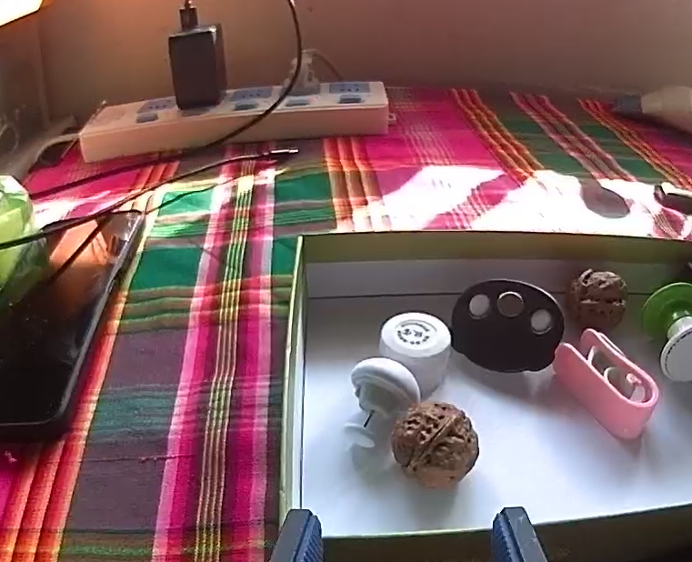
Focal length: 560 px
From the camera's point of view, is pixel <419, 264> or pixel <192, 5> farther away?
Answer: Pixel <192, 5>
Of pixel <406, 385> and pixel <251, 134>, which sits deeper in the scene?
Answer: Pixel <251, 134>
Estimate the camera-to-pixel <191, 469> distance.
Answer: Approx. 18.6cm
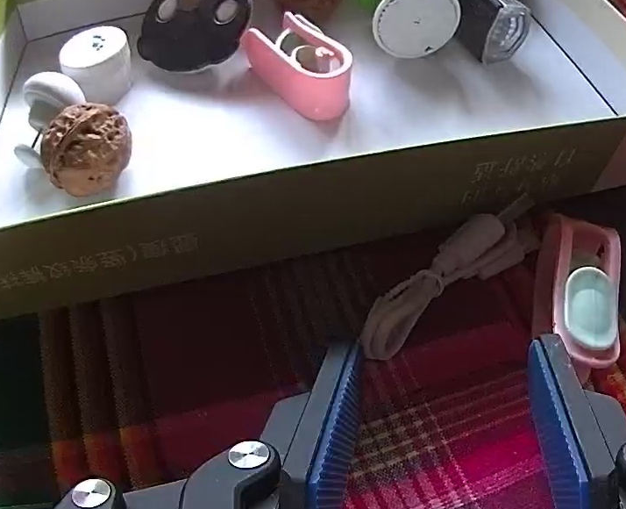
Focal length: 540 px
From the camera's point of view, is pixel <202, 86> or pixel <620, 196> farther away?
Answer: Pixel <202, 86>
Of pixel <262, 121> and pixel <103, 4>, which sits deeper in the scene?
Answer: Pixel <103, 4>
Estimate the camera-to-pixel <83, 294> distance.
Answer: Approx. 13.5cm
